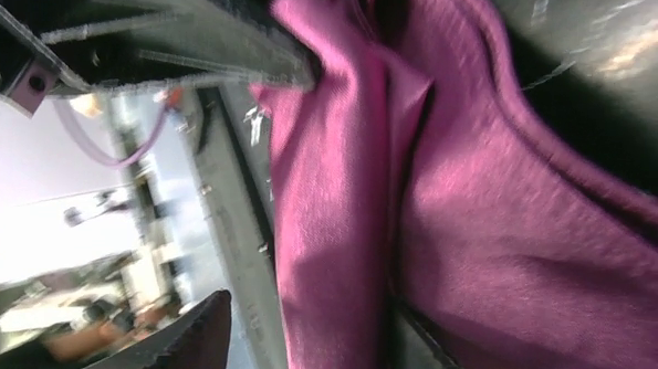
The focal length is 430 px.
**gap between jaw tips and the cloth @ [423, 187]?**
0.061 m

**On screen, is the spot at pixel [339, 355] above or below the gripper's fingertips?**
below

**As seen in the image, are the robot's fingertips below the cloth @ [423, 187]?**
yes

